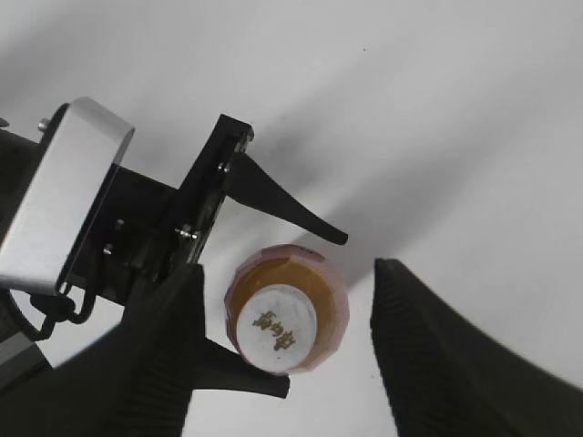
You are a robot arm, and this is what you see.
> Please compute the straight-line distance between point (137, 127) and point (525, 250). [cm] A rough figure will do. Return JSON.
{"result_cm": 35}
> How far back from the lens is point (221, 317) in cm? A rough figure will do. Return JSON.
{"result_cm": 38}
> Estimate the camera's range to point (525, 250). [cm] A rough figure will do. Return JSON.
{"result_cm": 36}
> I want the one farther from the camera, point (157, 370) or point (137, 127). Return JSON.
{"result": "point (137, 127)"}
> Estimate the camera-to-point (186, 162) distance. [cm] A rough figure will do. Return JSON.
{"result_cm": 40}
